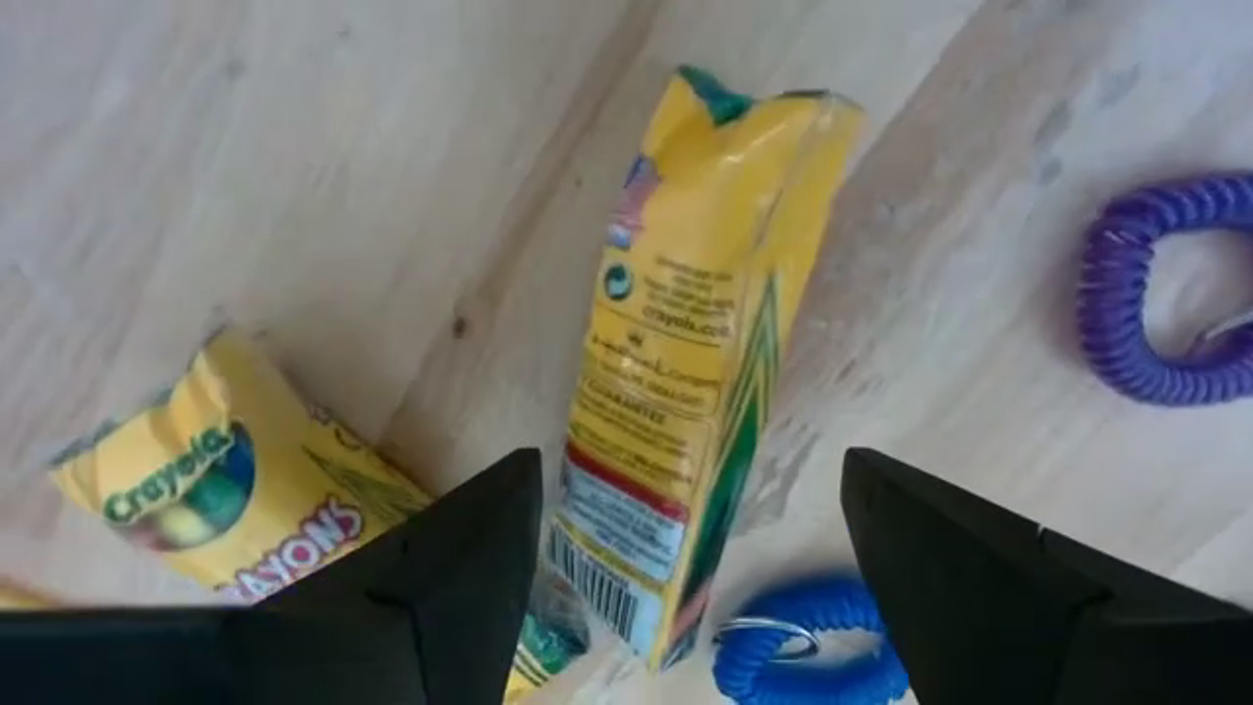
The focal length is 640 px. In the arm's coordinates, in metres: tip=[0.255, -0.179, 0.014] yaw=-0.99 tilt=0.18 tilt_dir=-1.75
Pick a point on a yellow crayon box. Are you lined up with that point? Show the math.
Yellow crayon box: at (686, 373)
Where the gripper would land: (690, 469)
Offset right in the picture ~ -0.003 m
Offset up in the picture ~ 0.022 m
Picture right, in the arm's axes = (cos(yaw), sin(yaw)) = (cos(-0.99), sin(-0.99)) = (0.549, -0.836)
Picture up, in the arm's axes = (-sin(yaw), cos(yaw)) = (0.836, 0.549)
Move = offset right * picture right + offset up * picture up = -0.003 * (0.549, -0.836) + 0.022 * (0.836, 0.549) = (0.017, 0.015) m
Goal = tip + move = (0.255, -0.179) + (0.017, 0.015) = (0.272, -0.164) m
Length of the move = sqrt(0.017**2 + 0.015**2) = 0.023 m
Lined up (within 0.02 m)? 0.023 >= 0.02, so no
